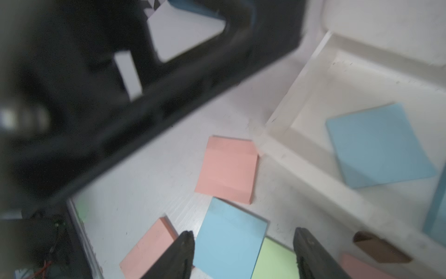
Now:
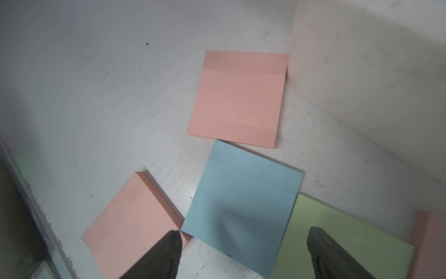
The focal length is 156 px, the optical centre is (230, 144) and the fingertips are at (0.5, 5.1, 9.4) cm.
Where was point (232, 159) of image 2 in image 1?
[222, 211]
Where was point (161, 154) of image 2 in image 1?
[176, 204]
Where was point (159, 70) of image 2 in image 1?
[179, 146]
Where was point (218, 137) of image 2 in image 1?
[214, 194]
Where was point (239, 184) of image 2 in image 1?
[227, 229]
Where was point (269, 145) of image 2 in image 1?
[246, 202]
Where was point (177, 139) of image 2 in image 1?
[188, 194]
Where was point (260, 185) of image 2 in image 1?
[240, 230]
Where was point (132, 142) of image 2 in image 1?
[157, 196]
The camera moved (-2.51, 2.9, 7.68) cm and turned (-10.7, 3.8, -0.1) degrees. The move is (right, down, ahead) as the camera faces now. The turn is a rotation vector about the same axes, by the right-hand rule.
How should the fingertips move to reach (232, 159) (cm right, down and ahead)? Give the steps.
Match in image 1: (222, 211)
Lens distortion: small
Corrected for the turn = (222, 211) rotated by (10.7, -3.8, 0.1) degrees = (212, 179)
Shift in x = 212 − 232 = -20 px
Pixels from centre = 212 − 230 = -18 px
Depth = (focal length × move right − pixels from centre × move ahead) ÷ shift = (156 × (-2.51) − (-18) × 7.68) ÷ (-20) = (-391.56 − (-138.24)) ÷ (-20) = -253.32 ÷ (-20) = 12.7 cm
Right of the camera = (x − centre x) × depth ÷ focal length = (232 − 230) × 12.7 ÷ 156 = 0.2 cm
Down from the camera = (y − centre y) × depth ÷ focal length = (159 − 144) × 12.7 ÷ 156 = 1.2 cm
From the fingertips = (right, down, depth) − fingertips = (0.2, 1.2, 12.7) − (0.5, 5.1, 9.4) = (-0.3, -3.9, 3.3) cm
Is that point where the fingertips would close? no
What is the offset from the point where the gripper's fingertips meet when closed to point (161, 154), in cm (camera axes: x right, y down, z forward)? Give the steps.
Match in image 1: (176, 204)
Lens distortion: small, but non-square pixels can throw off triangulation
Depth ≈ 14.8 cm
Right of the camera ≈ -6.6 cm
Down from the camera ≈ 0.8 cm
From the fingertips = (right, down, depth) − fingertips = (-6.6, 0.8, 14.8) − (0.5, 5.1, 9.4) = (-7.1, -4.3, 5.4) cm
Is that point where the fingertips would close? no
